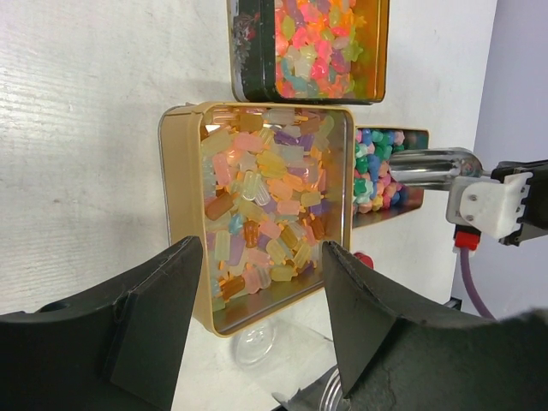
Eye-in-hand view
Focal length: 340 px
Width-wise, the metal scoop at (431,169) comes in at 0.05 metres.
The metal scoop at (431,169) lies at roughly 0.44 metres from the camera.
